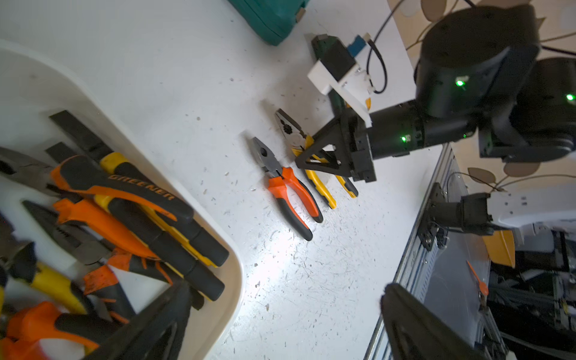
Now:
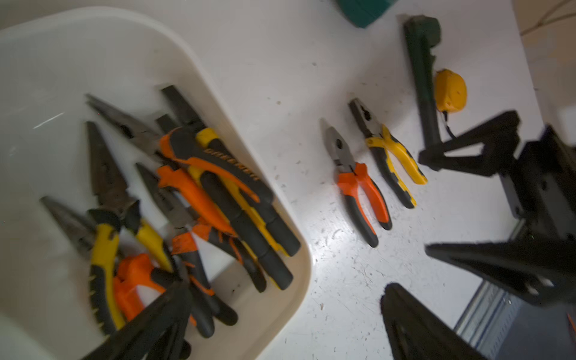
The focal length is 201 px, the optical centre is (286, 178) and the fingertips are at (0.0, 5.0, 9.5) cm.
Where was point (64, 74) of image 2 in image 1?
out of view
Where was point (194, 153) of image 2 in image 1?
[95, 181]
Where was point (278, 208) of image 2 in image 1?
[201, 222]
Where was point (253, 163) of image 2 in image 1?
[166, 182]
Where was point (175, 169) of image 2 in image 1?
[77, 200]
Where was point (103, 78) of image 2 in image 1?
out of view
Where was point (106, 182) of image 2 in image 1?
out of view
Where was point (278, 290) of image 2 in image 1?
[211, 302]
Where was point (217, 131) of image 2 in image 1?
[125, 154]
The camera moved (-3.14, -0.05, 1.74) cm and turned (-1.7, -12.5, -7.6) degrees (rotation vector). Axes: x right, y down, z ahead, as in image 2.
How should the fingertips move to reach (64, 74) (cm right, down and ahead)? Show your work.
Same point in image 1: out of view, so can't triangulate
Depth: about 14.1 cm
Right of the camera: about -15.7 cm
Down from the camera: about -6.9 cm
From the fingertips = (right, down, depth) - fingertips = (-15.7, -6.9, 14.1) - (0.0, 5.0, 9.5) = (-15.7, -11.9, 4.6) cm
Between the fingers? no
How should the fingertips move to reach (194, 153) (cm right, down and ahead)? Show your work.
Same point in image 1: (95, 181)
Lens distortion: small
With the camera's turn undone = (95, 181) rotated by (1.7, 12.5, 7.6) degrees = (166, 156)
Parallax in x = 166 - 194 = -28 px
Pixels from centre = 166 - 286 = -120 px
Depth = (focal length * move right - pixels from centre * move ahead) / parallax = (201 * (-3.14) - (-120) * 1.74) / (-28) = (-631.14 - (-208.8)) / (-28) = -422.34 / (-28) = 15.1 cm
Right of the camera = (x - centre x) * depth / focal length = (194 - 286) * 15.1 / 201 = -6.9 cm
Down from the camera = (y - centre y) * depth / focal length = (153 - 178) * 15.1 / 201 = -1.9 cm
From the fingertips = (right, down, depth) - fingertips = (-6.9, -1.9, 15.1) - (0.0, 5.0, 9.5) = (-6.9, -6.9, 5.6) cm
Between the fingers? no
